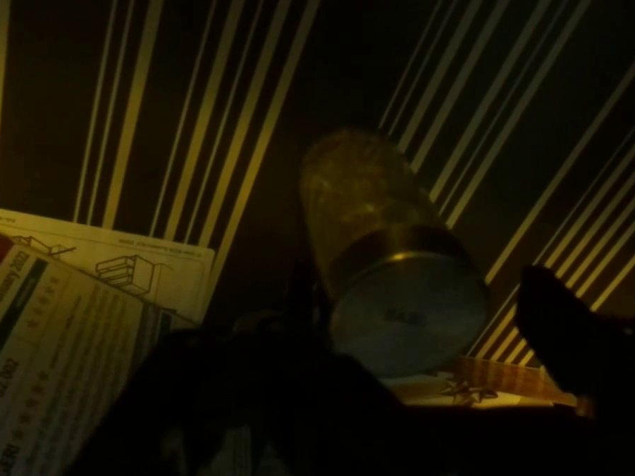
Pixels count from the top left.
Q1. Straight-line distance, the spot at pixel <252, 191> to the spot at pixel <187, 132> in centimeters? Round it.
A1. 4 cm

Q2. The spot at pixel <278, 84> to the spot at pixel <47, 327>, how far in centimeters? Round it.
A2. 12 cm

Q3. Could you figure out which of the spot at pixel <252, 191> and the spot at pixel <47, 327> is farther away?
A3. the spot at pixel <252, 191>

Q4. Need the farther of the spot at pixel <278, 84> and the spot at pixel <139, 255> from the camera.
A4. the spot at pixel <139, 255>

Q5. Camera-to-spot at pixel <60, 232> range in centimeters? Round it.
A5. 21 cm

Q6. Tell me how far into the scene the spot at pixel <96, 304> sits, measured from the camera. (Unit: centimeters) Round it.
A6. 21 cm

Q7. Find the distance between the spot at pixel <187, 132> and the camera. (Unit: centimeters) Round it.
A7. 20 cm

